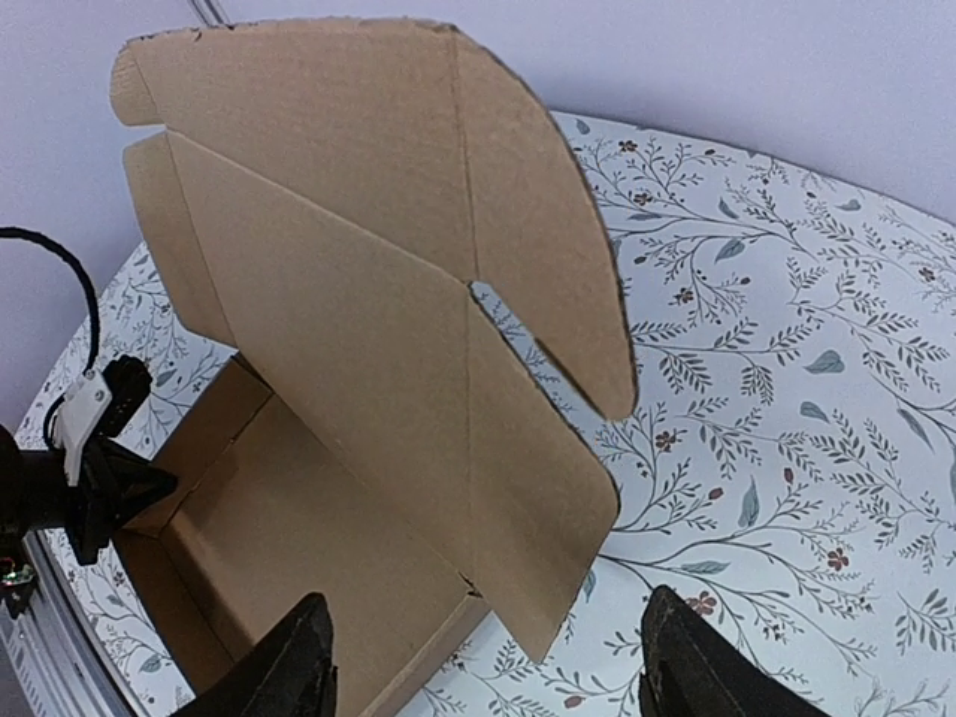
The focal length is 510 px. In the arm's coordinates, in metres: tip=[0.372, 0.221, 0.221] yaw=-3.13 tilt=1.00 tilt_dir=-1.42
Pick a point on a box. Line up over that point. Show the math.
Box: pixel (344, 171)
Where the gripper would land: (544, 625)
Gap right in the image ≈ -0.028 m
Gap up in the image ≈ 0.103 m
Image right, in the arm's axes = (cos(yaw), sin(yaw)) = (cos(-3.13), sin(-3.13)) = (-1.000, -0.012)
Image up, in the arm's axes = (-sin(yaw), cos(yaw)) = (0.012, -1.000)
Move = gap right × image right + gap up × image up = -0.028 × (-1.000, -0.012) + 0.103 × (0.012, -1.000) = (0.029, -0.103) m
Target = tip + move = (0.372, 0.221) + (0.029, -0.103) = (0.401, 0.118) m
Length of the move = √(0.029² + (-0.103)²) = 0.107 m
Lined up to begin with (within 0.02 m)? 0.107 ≥ 0.02, so no
